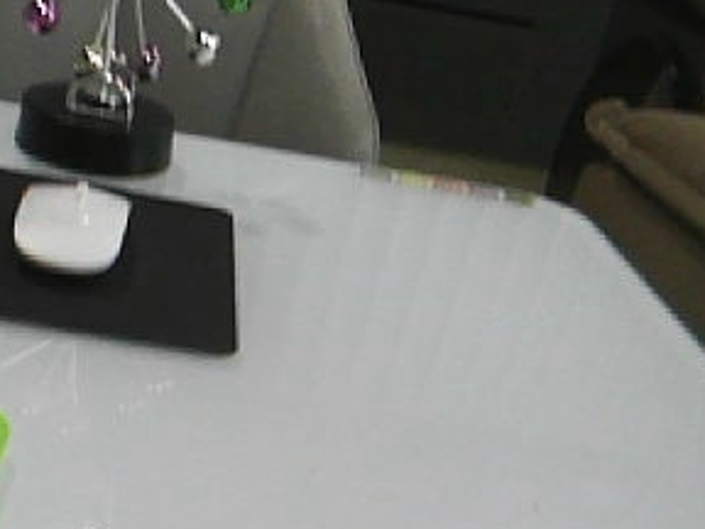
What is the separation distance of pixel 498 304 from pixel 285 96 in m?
0.34

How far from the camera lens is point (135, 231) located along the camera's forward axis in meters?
0.70

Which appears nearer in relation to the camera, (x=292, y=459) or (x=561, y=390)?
(x=292, y=459)

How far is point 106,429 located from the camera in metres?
0.50

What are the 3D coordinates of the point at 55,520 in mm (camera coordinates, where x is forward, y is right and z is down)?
(429, -109, 94)

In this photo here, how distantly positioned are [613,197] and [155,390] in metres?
1.26

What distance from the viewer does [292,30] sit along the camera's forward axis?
1021mm

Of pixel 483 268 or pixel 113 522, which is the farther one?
pixel 483 268

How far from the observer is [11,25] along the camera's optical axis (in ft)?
3.33

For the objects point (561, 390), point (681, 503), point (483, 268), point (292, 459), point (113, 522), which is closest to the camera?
point (113, 522)

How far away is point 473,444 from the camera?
1.857 ft

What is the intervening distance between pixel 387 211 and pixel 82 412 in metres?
0.39

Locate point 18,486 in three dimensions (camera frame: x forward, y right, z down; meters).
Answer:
(0.443, -0.126, 0.084)

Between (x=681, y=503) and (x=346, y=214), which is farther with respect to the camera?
(x=346, y=214)

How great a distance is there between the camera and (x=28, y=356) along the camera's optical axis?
0.54 meters

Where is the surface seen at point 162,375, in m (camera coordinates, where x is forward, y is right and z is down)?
(0.551, -0.088, 0.051)

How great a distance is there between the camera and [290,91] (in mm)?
1006

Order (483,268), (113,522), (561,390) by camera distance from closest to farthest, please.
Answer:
(113,522)
(561,390)
(483,268)

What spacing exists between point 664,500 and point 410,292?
0.700 feet

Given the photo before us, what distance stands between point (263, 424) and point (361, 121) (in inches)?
18.75

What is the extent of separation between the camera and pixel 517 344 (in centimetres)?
69.0

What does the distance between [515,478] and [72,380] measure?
203mm

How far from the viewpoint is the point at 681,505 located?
560mm
